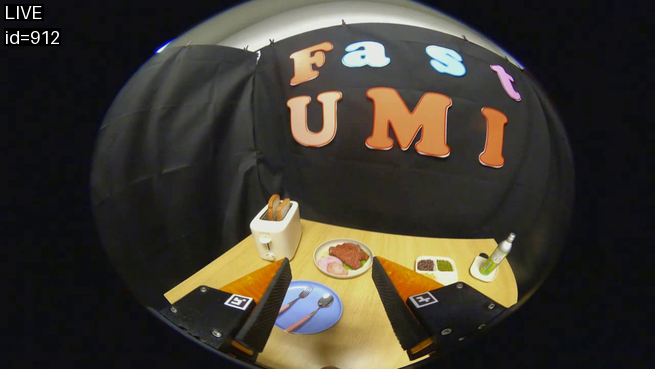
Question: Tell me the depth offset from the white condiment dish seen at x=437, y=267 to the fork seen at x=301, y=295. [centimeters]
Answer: -5.3 centimetres

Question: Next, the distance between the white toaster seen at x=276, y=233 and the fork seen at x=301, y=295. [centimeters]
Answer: 16.5 centimetres

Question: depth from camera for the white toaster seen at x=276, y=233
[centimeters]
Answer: 34.7 centimetres

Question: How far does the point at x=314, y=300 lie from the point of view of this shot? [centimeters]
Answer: 26.4 centimetres

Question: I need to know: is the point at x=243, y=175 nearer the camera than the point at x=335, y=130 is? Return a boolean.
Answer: false

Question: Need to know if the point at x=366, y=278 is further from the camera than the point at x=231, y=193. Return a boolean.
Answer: false

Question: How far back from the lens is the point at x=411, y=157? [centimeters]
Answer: 49.3 centimetres

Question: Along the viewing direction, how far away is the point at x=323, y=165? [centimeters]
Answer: 63.5 centimetres

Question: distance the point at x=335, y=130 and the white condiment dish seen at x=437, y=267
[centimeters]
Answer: 59.0 centimetres

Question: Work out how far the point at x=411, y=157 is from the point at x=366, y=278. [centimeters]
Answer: 42.9 centimetres

